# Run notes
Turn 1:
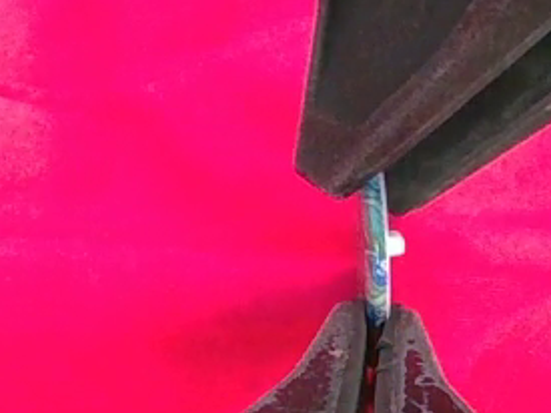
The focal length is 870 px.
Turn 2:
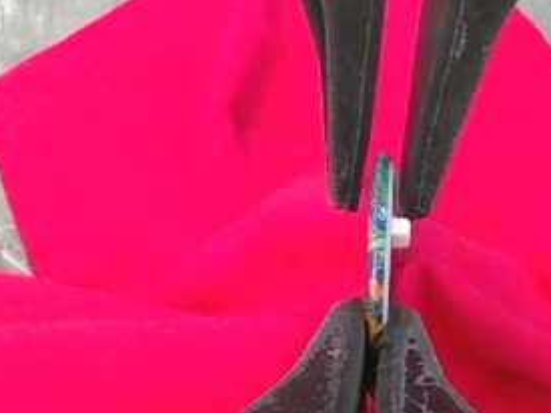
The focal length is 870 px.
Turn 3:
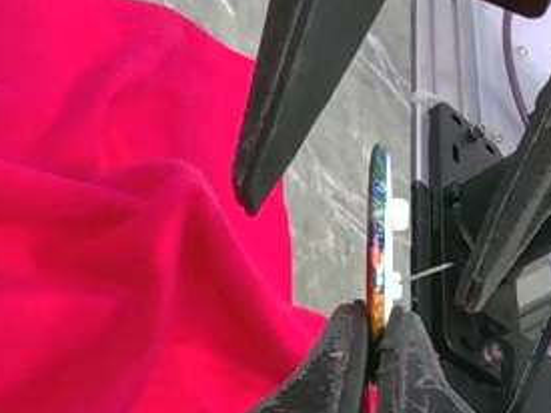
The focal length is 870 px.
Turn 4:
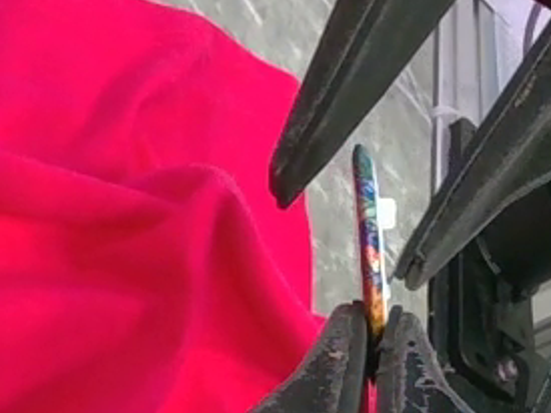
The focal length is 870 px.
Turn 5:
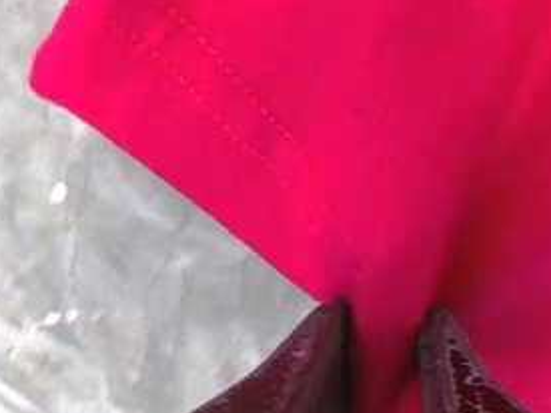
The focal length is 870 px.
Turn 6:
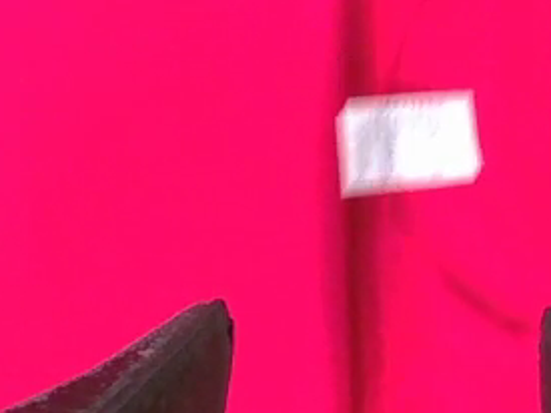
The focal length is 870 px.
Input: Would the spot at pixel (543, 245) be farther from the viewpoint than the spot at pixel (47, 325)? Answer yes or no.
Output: no
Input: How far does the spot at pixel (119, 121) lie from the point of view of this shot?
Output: ~29.5 cm
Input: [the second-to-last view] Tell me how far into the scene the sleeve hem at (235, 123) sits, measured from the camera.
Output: ~14.3 cm
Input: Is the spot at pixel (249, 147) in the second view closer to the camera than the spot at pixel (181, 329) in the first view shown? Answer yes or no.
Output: no
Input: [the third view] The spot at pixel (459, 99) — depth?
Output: ~61.9 cm
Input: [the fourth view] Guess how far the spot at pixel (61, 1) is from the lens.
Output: ~37.5 cm
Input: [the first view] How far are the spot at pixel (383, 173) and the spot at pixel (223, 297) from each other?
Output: ~8.3 cm
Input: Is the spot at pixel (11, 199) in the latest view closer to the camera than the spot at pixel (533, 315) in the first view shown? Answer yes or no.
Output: no
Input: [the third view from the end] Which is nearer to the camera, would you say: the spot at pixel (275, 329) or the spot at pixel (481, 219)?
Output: the spot at pixel (481, 219)
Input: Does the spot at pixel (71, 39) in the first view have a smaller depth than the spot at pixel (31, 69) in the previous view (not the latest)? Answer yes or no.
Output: no
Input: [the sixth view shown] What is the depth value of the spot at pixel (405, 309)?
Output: ~26.7 cm
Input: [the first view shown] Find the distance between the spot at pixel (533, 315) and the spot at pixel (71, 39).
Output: ~14.4 cm
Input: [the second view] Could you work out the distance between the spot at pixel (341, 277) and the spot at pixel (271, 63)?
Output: ~8.5 cm
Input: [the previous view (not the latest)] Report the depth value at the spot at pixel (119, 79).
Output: ~14.5 cm
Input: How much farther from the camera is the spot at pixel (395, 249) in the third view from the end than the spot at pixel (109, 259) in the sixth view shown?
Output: 16.3 cm
